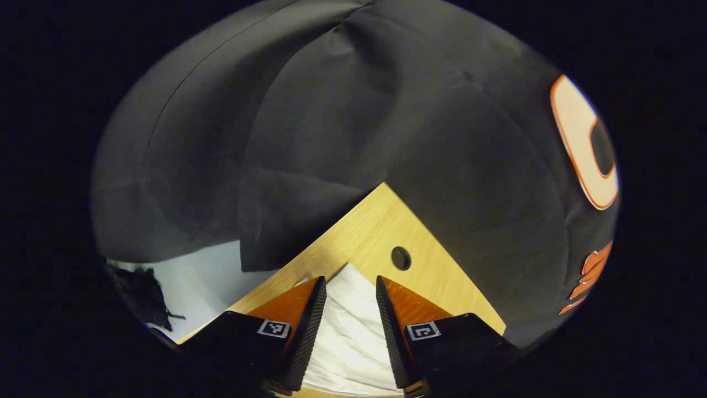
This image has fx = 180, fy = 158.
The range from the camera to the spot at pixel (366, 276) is 0.250 m.
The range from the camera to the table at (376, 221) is 0.327 m.
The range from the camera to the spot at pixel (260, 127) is 0.244 m.
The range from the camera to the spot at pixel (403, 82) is 0.215 m.
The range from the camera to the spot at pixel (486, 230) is 0.310 m.
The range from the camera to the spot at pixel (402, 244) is 0.329 m.
